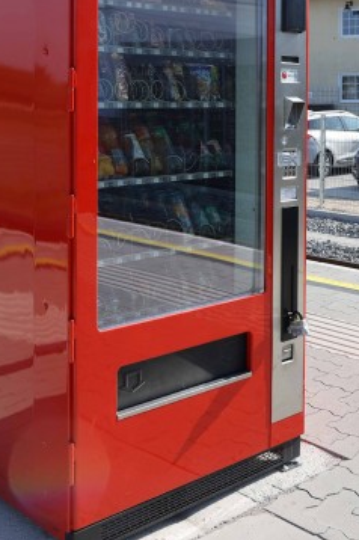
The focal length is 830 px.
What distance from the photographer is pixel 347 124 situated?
18.6 meters

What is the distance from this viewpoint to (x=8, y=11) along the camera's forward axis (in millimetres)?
3103

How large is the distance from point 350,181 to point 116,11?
442 inches

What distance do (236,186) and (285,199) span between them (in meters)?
0.24

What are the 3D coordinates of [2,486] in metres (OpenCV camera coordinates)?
(-0.73, 0.89, 3.51)

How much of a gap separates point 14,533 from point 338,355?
2.91 metres

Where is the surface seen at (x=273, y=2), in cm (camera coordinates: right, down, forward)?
(40, -114, 347)

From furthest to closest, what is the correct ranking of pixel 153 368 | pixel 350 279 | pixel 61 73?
pixel 350 279, pixel 153 368, pixel 61 73

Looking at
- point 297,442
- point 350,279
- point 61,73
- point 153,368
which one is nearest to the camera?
point 61,73

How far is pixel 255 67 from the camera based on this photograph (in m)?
3.58

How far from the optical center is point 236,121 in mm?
3716

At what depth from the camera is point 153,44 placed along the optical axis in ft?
11.3

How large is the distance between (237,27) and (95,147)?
107cm

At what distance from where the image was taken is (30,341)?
10.5 ft

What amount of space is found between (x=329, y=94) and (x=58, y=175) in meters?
30.0

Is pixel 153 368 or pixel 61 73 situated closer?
pixel 61 73

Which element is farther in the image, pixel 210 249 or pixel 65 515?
pixel 210 249

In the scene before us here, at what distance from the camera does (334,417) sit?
4608mm

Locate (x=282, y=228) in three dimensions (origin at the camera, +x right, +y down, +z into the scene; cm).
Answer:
(46, -19, 371)

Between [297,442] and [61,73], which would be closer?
[61,73]

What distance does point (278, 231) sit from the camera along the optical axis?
3.69m

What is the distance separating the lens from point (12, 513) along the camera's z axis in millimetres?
3568

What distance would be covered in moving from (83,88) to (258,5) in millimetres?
1069
